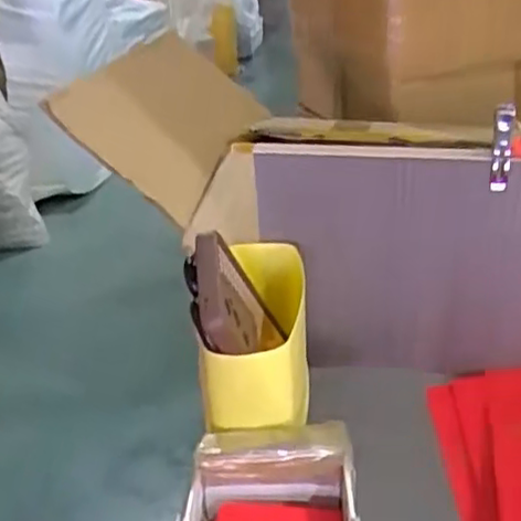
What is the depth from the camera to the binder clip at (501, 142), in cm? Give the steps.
Edge pixels: (506, 103), (499, 192)
Real size parallel to the image plane: about 6.5 cm
Size in pixels = sqrt((506 - 499)^2 + (192 - 103)^2) = 89 px
Focal length: about 740 px
Depth = focal length * real size / size in pixels = 740 * 6.5 / 89 = 54.0 cm
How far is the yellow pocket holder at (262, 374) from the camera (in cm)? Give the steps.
Edge pixels: (249, 242), (258, 428)
Real size parallel to the image plane: about 13.7 cm
Size in pixels = sqrt((258 - 249)^2 + (428 - 242)^2) = 186 px
Depth = focal length * real size / size in pixels = 740 * 13.7 / 186 = 54.5 cm
